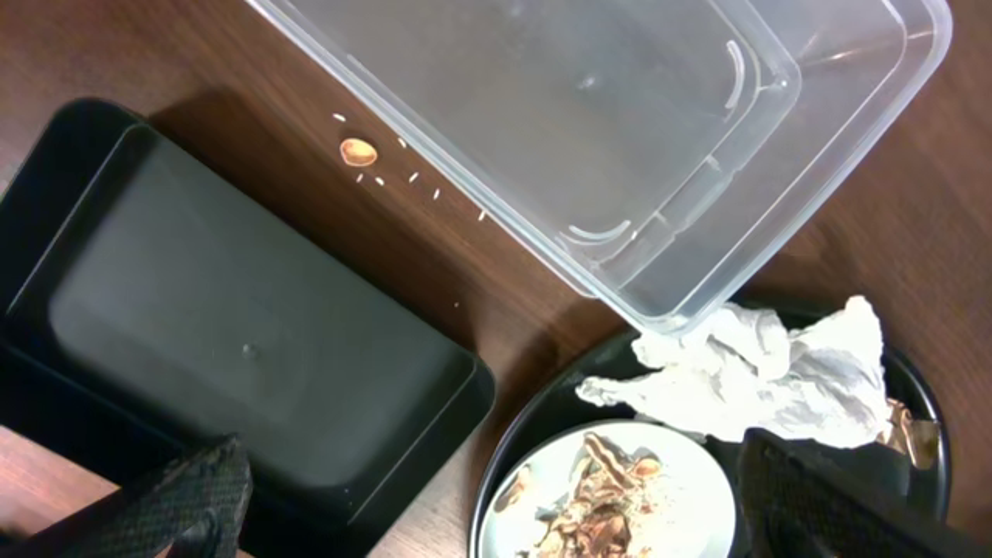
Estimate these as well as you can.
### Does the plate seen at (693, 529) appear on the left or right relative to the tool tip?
right

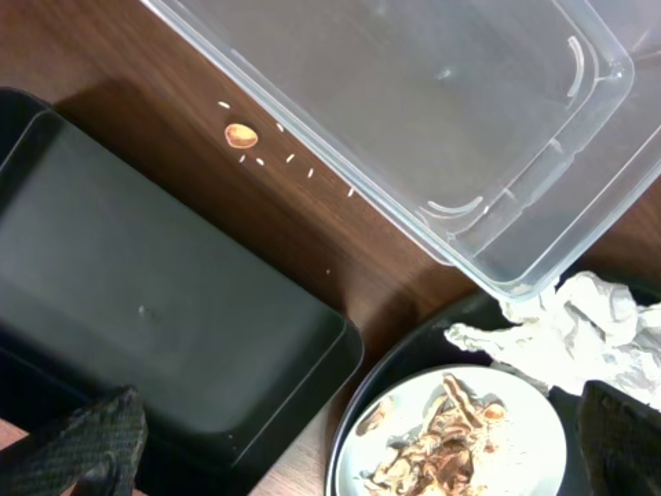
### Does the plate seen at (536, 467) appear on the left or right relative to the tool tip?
right

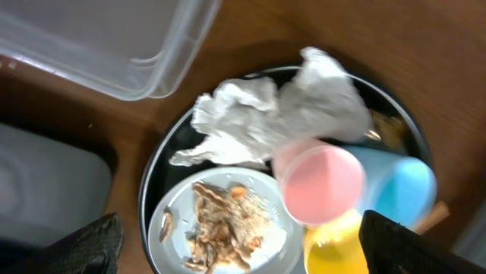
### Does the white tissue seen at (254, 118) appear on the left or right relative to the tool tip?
right

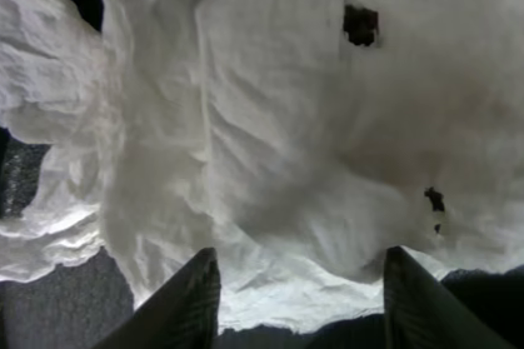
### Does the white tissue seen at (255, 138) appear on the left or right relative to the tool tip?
left

